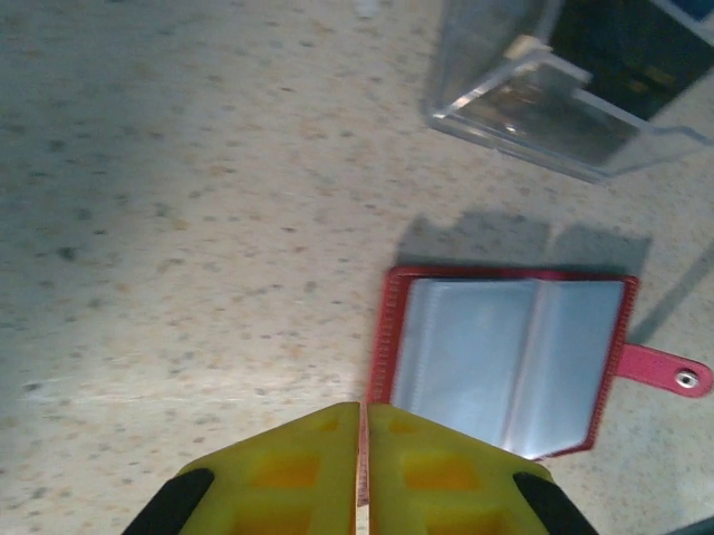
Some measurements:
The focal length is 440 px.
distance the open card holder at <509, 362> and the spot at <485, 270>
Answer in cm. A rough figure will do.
4 centimeters
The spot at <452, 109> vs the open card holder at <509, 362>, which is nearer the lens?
The spot at <452, 109>
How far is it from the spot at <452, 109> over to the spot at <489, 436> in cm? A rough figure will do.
15 centimeters
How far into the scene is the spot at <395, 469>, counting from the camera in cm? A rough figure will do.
6 centimeters
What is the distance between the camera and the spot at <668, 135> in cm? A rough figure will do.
16 centimeters
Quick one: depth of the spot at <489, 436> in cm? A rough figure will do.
20 centimeters
